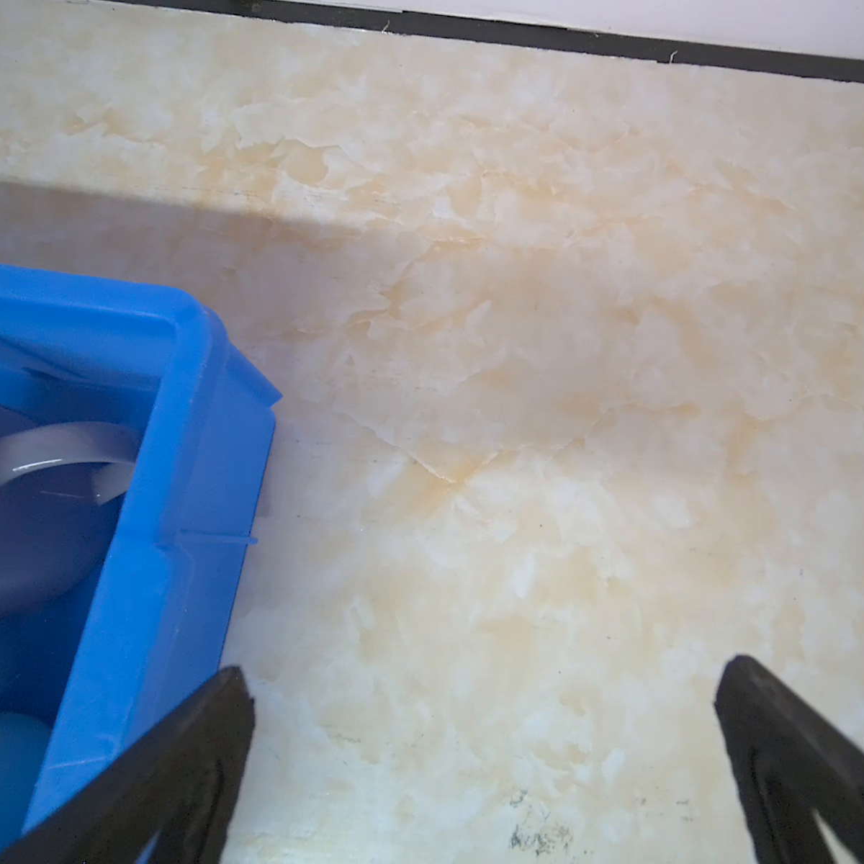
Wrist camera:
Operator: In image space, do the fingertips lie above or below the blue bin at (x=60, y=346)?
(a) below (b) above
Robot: a
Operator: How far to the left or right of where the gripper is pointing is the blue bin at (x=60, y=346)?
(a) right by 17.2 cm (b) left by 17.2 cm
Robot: b
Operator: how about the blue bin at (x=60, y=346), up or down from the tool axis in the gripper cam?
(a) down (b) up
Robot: b
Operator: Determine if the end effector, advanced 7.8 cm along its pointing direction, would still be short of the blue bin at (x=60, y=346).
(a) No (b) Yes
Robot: b
